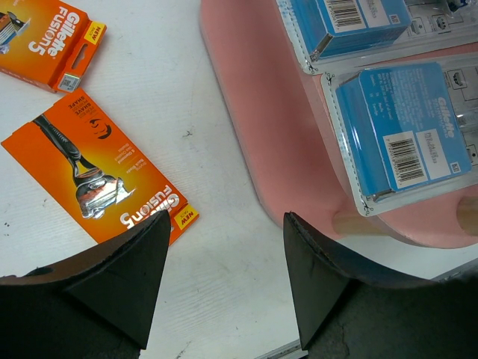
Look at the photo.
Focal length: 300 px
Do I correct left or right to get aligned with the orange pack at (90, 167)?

Left

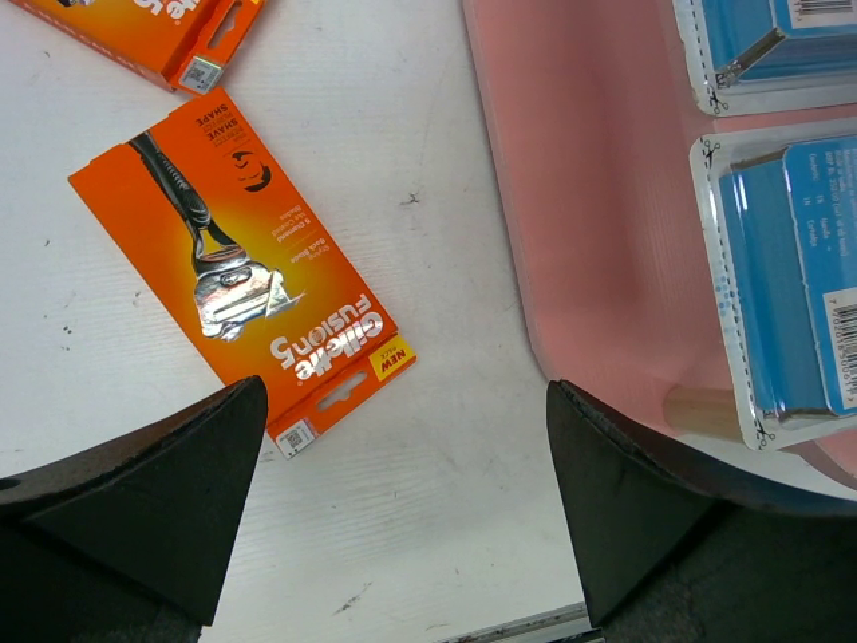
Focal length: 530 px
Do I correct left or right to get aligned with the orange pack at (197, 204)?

Left

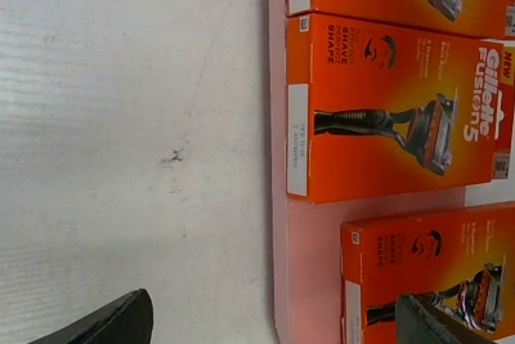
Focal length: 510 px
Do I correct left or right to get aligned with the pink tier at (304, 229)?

Right

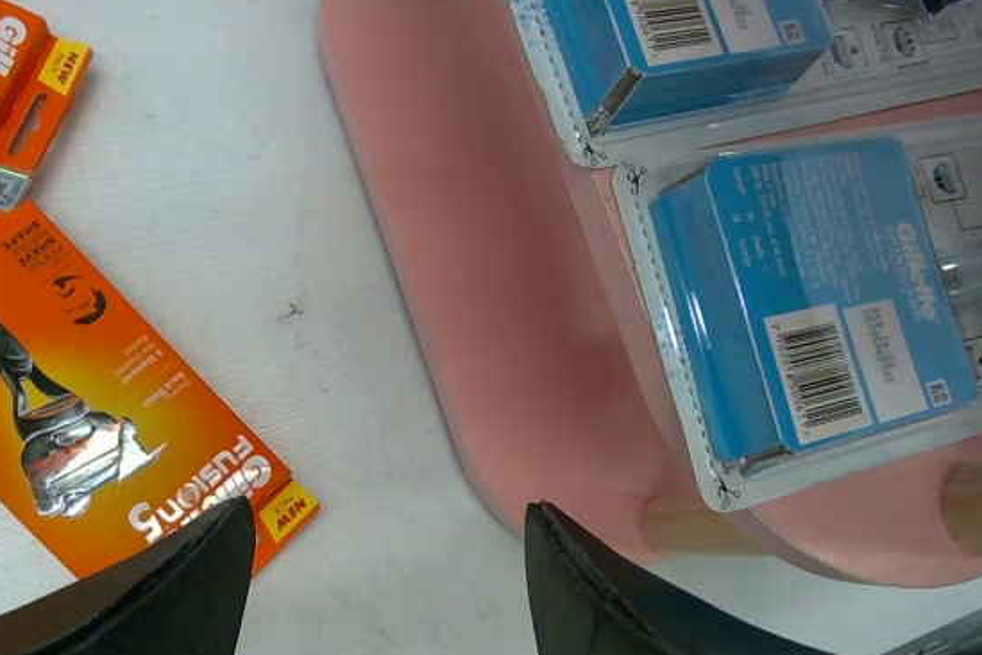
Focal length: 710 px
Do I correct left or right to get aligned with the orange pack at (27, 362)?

Left

